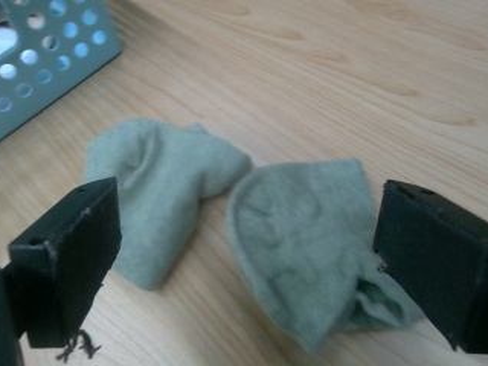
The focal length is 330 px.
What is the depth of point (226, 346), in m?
0.14
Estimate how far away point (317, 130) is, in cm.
19.4
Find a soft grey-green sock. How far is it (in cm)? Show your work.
Pixel: (301, 206)
Endpoints: (279, 165), (345, 328)
Apparent size = sqrt((345 - 279)^2 + (328 - 165)^2) = 176 px
True size: about 7.4 cm
Depth = focal length * true size / apparent size = 330 * 7.4 / 176 = 13.9 cm
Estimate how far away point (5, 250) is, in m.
0.18
